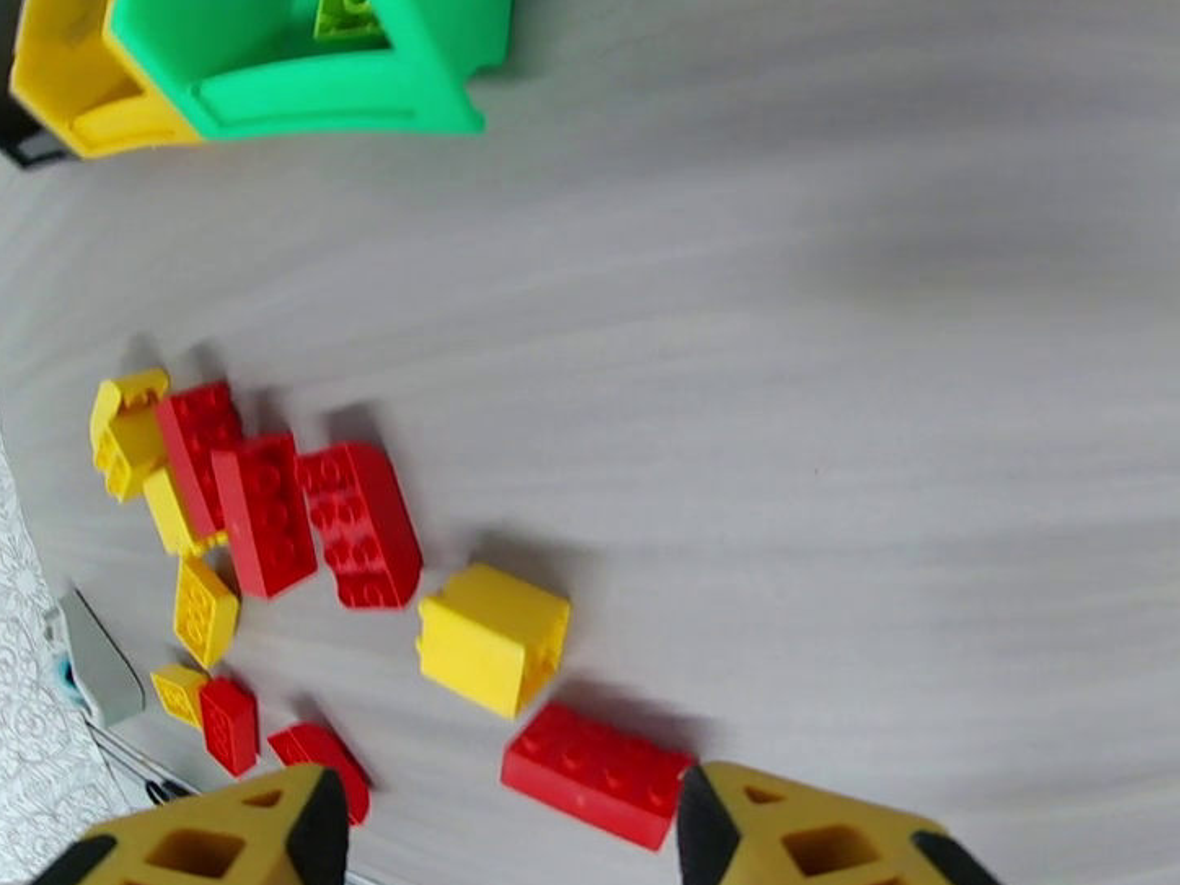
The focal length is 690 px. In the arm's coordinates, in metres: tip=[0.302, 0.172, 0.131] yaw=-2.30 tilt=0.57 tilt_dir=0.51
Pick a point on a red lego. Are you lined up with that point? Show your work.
Red lego: at (584, 768)
Spot straight below the gripper: (747, 522)
Offset right in the picture ~ -0.038 m
Offset up in the picture ~ -0.089 m
Picture right, in the arm's axes = (cos(yaw), sin(yaw)) = (cos(-2.30), sin(-2.30)) = (-0.666, -0.746)
Picture up, in the arm's axes = (-sin(yaw), cos(yaw)) = (0.746, -0.666)
Move = offset right * picture right + offset up * picture up = -0.038 * (-0.666, -0.746) + (-0.089) * (0.746, -0.666) = (-0.041, 0.088) m
New position = tip + move = (0.302, 0.172) + (-0.041, 0.088) = (0.261, 0.260) m
Distance to move = sqrt((-0.041)**2 + 0.088**2) = 0.097 m
Lined up (within 0.02 m)? 0.097 >= 0.02, so no
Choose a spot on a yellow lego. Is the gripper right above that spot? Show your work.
Yellow lego: at (489, 644)
Spot straight below the gripper: (747, 522)
Offset right in the picture ~ -0.068 m
Offset up in the picture ~ -0.042 m
Picture right, in the arm's axes = (cos(yaw), sin(yaw)) = (cos(-2.30), sin(-2.30)) = (-0.666, -0.746)
Picture up, in the arm's axes = (-sin(yaw), cos(yaw)) = (0.746, -0.666)
Move = offset right * picture right + offset up * picture up = -0.068 * (-0.666, -0.746) + (-0.042) * (0.746, -0.666) = (0.014, 0.079) m
New position = tip + move = (0.302, 0.172) + (0.014, 0.079) = (0.316, 0.251) m
Distance to move = sqrt(0.014**2 + 0.079**2) = 0.080 m
Lined up (within 0.02 m)? 0.080 >= 0.02, so no
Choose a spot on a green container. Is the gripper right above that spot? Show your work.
Green container: at (227, 41)
Spot straight below the gripper: (747, 522)
Offset right in the picture ~ -0.170 m
Offset up in the picture ~ 0.160 m
Picture right, in the arm's axes = (cos(yaw), sin(yaw)) = (cos(-2.30), sin(-2.30)) = (-0.666, -0.746)
Picture up, in the arm's axes = (-sin(yaw), cos(yaw)) = (0.746, -0.666)
Move = offset right * picture right + offset up * picture up = -0.170 * (-0.666, -0.746) + 0.160 * (0.746, -0.666) = (0.233, 0.020) m
New position = tip + move = (0.302, 0.172) + (0.233, 0.020) = (0.535, 0.192) m
Distance to move = sqrt(0.233**2 + 0.020**2) = 0.234 m
Lined up (within 0.02 m)? 0.234 >= 0.02, so no
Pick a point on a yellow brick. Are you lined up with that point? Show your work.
Yellow brick: at (176, 685)
Spot straight below the gripper: (747, 522)
Offset right in the picture ~ -0.318 m
Offset up in the picture ~ -0.172 m
Picture right, in the arm's axes = (cos(yaw), sin(yaw)) = (cos(-2.30), sin(-2.30)) = (-0.666, -0.746)
Picture up, in the arm's axes = (-sin(yaw), cos(yaw)) = (0.746, -0.666)
Move = offset right * picture right + offset up * picture up = -0.318 * (-0.666, -0.746) + (-0.172) * (0.746, -0.666) = (0.083, 0.352) m
New position = tip + move = (0.302, 0.172) + (0.083, 0.352) = (0.385, 0.524) m
Distance to move = sqrt(0.083**2 + 0.352**2) = 0.362 m
Lined up (within 0.02 m)? 0.362 >= 0.02, so no
